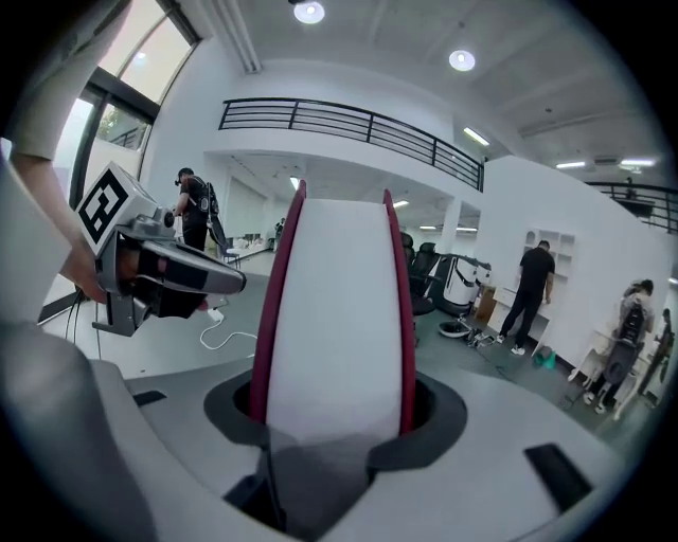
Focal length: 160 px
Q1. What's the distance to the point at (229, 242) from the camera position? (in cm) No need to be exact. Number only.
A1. 425

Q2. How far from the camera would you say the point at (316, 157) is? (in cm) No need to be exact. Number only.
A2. 246

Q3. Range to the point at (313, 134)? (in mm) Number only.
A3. 2294

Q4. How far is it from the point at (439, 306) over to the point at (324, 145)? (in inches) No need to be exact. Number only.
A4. 140

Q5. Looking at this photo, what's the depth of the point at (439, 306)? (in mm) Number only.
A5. 2607

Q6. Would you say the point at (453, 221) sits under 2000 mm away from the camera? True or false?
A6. False

